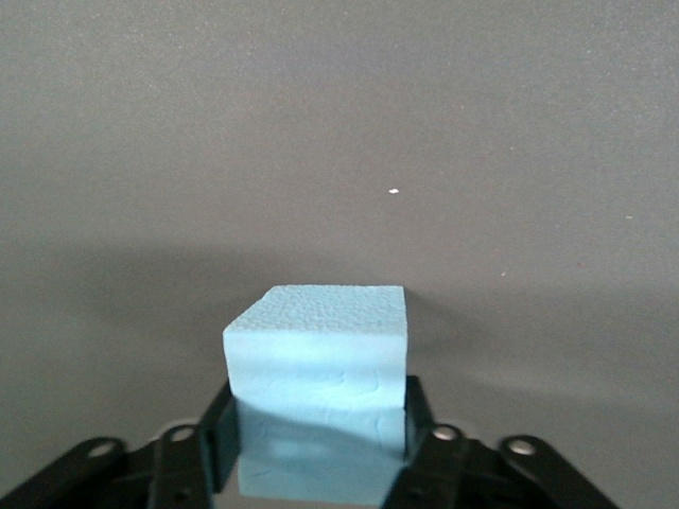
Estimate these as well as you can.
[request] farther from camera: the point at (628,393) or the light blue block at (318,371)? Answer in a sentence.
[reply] As for the point at (628,393) and the light blue block at (318,371), the farther away is the point at (628,393).
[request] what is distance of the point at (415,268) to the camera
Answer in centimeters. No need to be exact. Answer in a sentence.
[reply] Relative to the camera, the point at (415,268) sits at a depth of 18 centimeters.
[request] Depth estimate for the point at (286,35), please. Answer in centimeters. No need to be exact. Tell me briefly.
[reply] The point at (286,35) is at a depth of 17 centimeters.
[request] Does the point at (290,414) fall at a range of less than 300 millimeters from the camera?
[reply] Yep.
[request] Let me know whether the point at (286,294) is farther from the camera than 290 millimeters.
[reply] Nope.
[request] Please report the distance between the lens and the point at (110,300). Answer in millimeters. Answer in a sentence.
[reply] Looking through the camera, the point at (110,300) is about 201 millimeters away.
